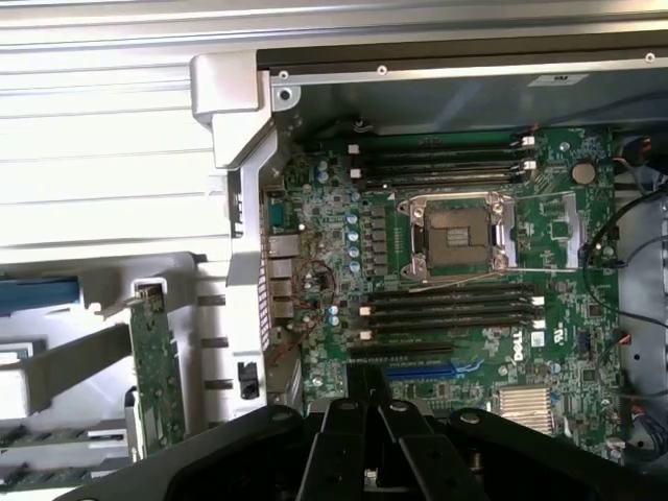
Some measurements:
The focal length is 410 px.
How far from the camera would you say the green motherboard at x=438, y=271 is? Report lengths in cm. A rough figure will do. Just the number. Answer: 36
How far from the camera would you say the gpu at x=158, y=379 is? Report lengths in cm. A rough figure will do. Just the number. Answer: 32
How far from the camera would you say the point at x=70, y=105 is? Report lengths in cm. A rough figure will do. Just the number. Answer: 37
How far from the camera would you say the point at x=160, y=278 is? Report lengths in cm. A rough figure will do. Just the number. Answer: 34
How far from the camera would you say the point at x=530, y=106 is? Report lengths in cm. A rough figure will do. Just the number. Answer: 30
